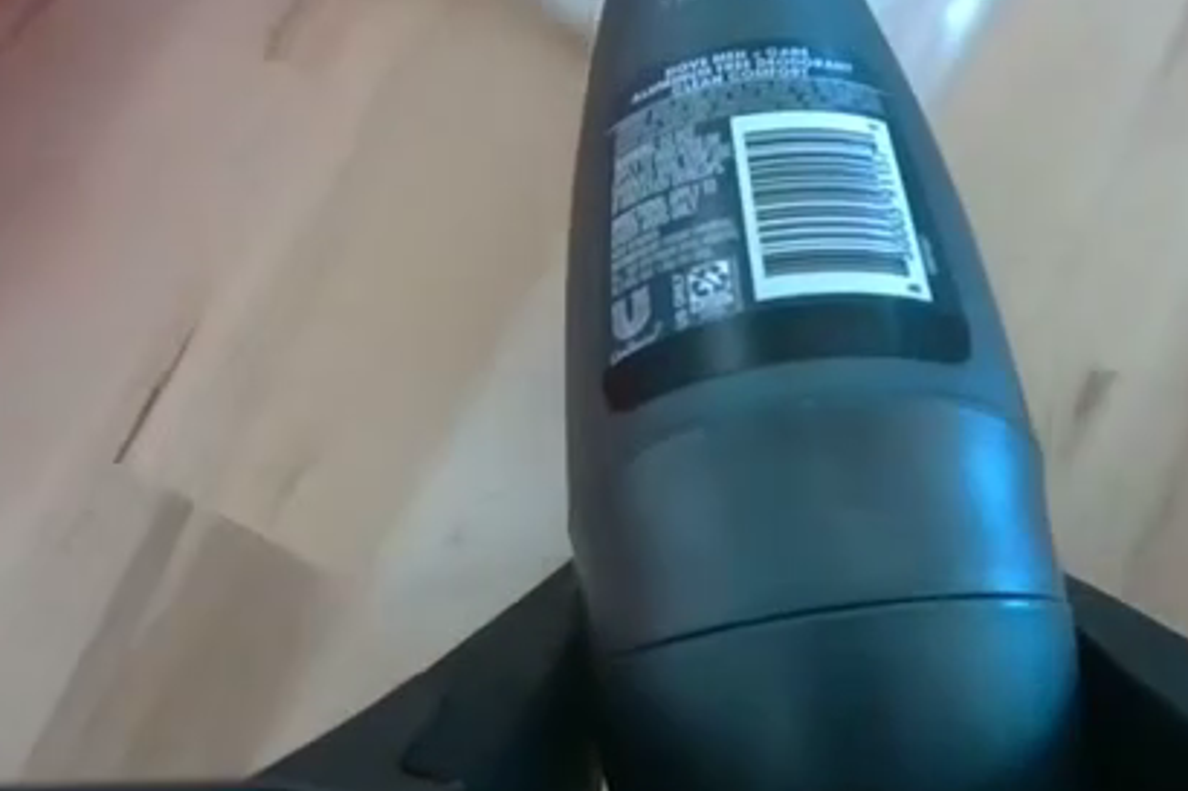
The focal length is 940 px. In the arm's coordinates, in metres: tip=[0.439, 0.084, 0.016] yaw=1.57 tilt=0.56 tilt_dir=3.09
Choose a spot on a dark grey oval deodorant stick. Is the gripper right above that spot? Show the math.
Dark grey oval deodorant stick: pixel (789, 459)
Spot straight below the gripper: (820, 601)
Gap right in the picture ≈ -0.006 m
Gap up in the picture ≈ 0.010 m
Picture right, in the arm's axes = (cos(yaw), sin(yaw)) = (cos(1.57), sin(1.57)) = (0.001, 1.000)
Picture up, in the arm's axes = (-sin(yaw), cos(yaw)) = (-1.000, 0.001)
Move = gap right × picture right + gap up × picture up = -0.006 × (0.001, 1.000) + 0.010 × (-1.000, 0.001) = (-0.010, -0.006) m
Goal = tip + move = (0.439, 0.084) + (-0.010, -0.006) = (0.429, 0.078) m
Distance to move = √((-0.010)² + (-0.006)²) = 0.012 m
Lined up (within 0.02 m)? 0.012 < 0.02, so yes
